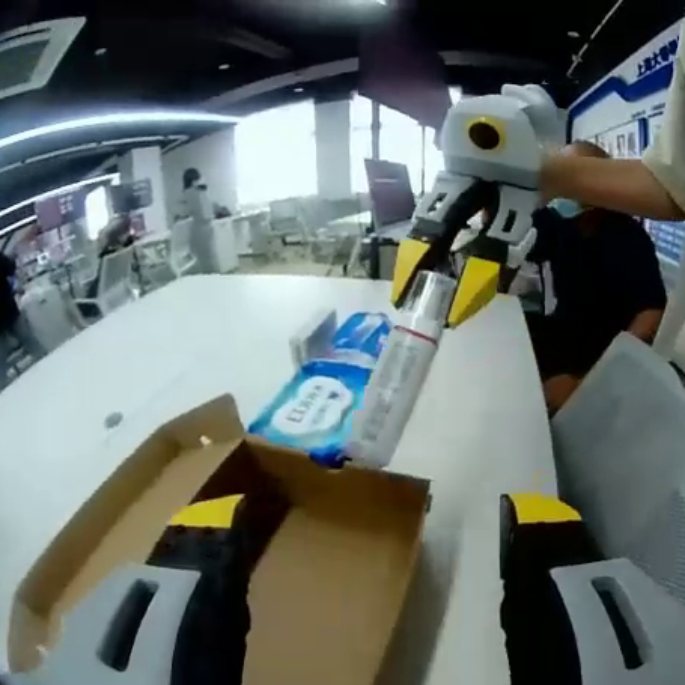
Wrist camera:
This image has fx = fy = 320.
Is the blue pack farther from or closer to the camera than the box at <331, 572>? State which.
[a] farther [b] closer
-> a
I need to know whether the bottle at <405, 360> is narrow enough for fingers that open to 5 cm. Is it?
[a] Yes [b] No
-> a
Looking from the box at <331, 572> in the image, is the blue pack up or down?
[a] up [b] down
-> a
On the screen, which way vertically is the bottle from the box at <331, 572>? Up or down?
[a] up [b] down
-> a
